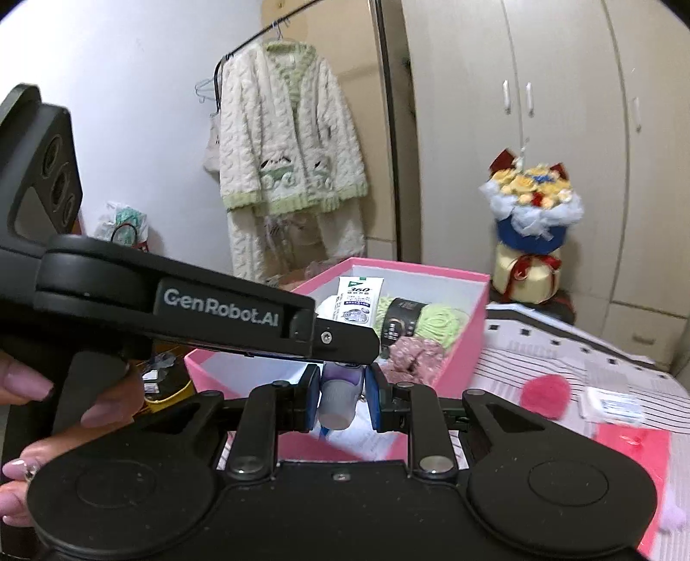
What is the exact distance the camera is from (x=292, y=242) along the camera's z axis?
5.281 feet

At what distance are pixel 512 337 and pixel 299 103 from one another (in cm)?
100.0

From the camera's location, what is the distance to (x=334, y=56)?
105.6 centimetres

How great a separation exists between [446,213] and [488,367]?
0.747 metres

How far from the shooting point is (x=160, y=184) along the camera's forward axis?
1240mm

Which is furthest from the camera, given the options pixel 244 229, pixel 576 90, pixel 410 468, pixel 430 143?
pixel 244 229

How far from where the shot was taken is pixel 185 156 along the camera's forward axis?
1.280 meters

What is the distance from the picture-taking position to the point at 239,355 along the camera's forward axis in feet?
1.044

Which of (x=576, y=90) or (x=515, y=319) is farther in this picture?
(x=576, y=90)

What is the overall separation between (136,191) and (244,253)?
674 millimetres

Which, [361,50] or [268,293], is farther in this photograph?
[361,50]

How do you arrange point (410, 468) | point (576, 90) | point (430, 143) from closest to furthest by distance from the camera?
1. point (410, 468)
2. point (576, 90)
3. point (430, 143)

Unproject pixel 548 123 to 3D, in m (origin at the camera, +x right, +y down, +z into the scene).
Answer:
(0.600, -0.512, 0.681)

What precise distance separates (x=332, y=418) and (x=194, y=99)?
161.9cm

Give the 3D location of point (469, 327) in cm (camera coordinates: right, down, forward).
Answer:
(11.8, 2.5, 27.9)

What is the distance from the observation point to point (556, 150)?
0.706 m

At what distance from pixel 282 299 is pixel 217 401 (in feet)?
0.117

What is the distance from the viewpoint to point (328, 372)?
133 mm

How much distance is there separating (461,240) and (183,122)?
1319mm

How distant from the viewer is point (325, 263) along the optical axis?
51.56 inches

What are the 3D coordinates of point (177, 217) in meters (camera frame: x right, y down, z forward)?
(-0.778, -0.395, 1.356)

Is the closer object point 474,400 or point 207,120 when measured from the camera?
point 474,400

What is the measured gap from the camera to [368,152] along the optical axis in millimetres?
1185
